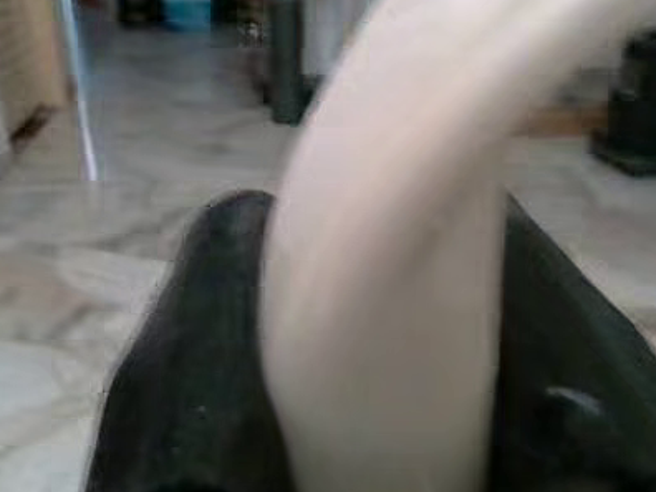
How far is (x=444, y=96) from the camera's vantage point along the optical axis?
0.069 meters

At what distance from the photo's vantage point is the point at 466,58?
0.068 metres

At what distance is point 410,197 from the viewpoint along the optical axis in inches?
2.80

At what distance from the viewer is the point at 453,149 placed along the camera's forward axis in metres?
0.070

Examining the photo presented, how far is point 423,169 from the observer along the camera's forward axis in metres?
0.070

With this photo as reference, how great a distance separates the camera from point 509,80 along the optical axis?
67mm

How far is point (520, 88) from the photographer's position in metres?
0.068

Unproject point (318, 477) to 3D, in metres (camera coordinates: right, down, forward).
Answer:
(-0.001, 0.022, 0.065)

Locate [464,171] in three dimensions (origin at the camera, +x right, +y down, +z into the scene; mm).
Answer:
(14, -8, 71)

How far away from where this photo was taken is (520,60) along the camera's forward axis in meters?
0.067

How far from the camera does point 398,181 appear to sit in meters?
0.071

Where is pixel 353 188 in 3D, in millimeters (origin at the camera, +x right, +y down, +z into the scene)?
(3, -6, 72)
